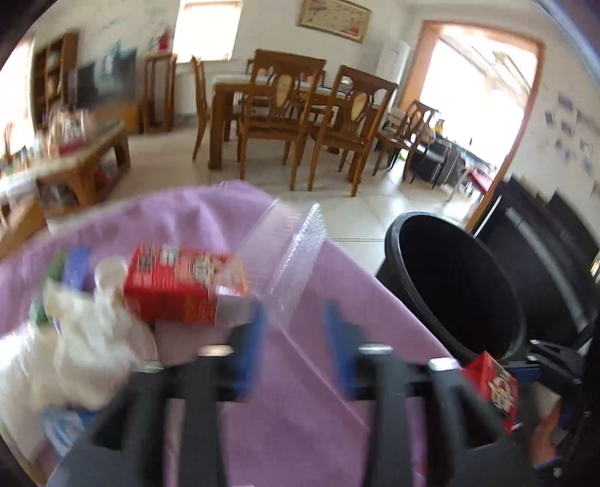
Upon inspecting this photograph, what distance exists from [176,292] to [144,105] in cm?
319.4

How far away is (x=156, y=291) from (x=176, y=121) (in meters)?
3.416

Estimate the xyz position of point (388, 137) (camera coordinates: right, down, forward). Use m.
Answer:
(1.081, -1.301, 2.286)

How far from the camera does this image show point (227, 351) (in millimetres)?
70

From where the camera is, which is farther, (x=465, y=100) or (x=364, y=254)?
(x=465, y=100)

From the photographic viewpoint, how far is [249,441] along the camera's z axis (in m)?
0.108

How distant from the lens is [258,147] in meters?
2.295

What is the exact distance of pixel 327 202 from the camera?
69.66 inches

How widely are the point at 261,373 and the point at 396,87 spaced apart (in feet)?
5.784

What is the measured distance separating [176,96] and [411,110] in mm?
3086

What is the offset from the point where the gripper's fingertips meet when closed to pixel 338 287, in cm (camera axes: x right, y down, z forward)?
(3.8, -0.2, 6.9)

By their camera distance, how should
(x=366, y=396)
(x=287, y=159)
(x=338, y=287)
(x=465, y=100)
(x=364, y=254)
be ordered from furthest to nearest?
(x=465, y=100) > (x=287, y=159) > (x=364, y=254) > (x=338, y=287) > (x=366, y=396)

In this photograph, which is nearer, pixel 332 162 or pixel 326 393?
pixel 326 393

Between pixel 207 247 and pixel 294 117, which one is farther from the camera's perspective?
pixel 294 117

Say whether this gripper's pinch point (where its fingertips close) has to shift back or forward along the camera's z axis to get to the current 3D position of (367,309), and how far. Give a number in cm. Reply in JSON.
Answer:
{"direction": "forward", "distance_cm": 5.6}

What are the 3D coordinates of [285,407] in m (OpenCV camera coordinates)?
(-0.006, 0.105, 0.128)

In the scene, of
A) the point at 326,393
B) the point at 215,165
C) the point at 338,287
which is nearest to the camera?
the point at 326,393

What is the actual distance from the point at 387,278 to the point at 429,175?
317.4 cm

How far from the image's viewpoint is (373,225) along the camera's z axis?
5.507ft

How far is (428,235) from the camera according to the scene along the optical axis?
34.9 cm

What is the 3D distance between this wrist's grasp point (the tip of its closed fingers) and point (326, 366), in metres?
0.060

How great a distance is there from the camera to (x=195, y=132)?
2.406m

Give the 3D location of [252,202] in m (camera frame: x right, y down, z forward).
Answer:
(-0.049, -0.055, 0.262)

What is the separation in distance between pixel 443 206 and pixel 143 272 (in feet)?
9.779

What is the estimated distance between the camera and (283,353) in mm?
156

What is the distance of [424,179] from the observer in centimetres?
277.9

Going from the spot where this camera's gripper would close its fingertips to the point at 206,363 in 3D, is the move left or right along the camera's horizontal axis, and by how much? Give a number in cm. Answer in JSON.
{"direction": "left", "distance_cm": 2.8}
